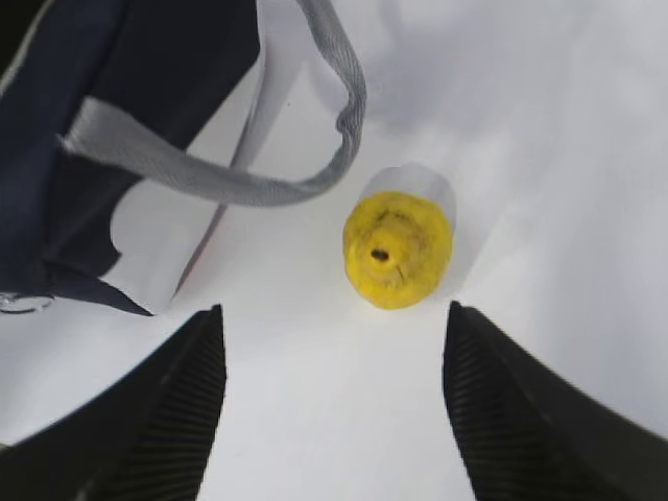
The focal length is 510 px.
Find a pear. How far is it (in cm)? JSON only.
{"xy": [399, 246], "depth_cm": 29.4}
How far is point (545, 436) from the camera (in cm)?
7.0
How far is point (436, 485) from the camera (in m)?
0.332
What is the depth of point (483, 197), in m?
0.360
